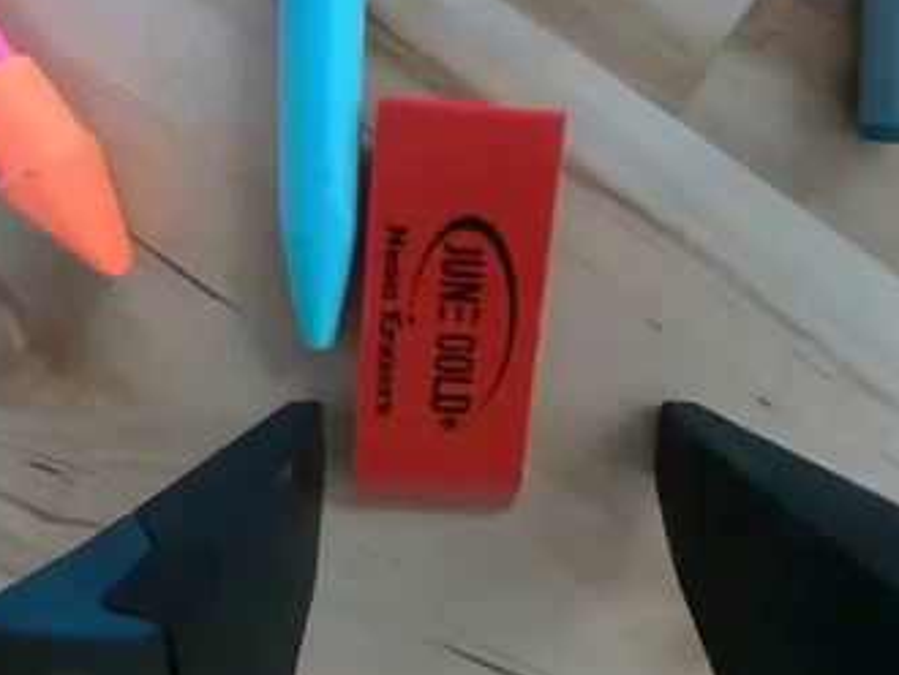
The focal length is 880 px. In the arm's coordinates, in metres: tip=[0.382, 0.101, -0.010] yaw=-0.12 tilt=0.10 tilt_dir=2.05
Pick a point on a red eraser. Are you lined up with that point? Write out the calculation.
Red eraser: at (456, 300)
Going straight down, the gripper lands at: (502, 436)
Gap right in the picture ≈ -0.006 m
Gap up in the picture ≈ 0.019 m
Picture right, in the arm's axes = (cos(yaw), sin(yaw)) = (cos(-0.12), sin(-0.12)) = (0.993, -0.120)
Picture up, in the arm's axes = (-sin(yaw), cos(yaw)) = (0.120, 0.993)
Move = gap right · picture right + gap up · picture up = -0.006 · (0.993, -0.120) + 0.019 · (0.120, 0.993) = (-0.004, 0.020) m
New position = tip + move = (0.382, 0.101) + (-0.004, 0.020) = (0.378, 0.121) m
Length of the move = √((-0.004)² + 0.020²) = 0.02040 m
Lined up (within 0.02 m)? 0.02040 ≥ 0.02, so no
